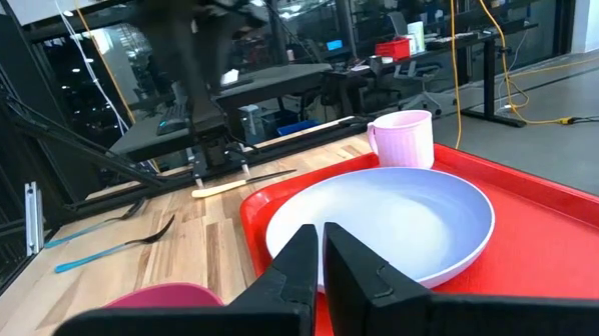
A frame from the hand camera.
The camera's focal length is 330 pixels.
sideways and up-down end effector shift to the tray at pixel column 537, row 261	Right 22.4 cm, down 12.1 cm
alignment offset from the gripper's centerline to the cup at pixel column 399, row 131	Right 15.3 cm, down 4.3 cm
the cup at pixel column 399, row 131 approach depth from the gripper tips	37.5 cm
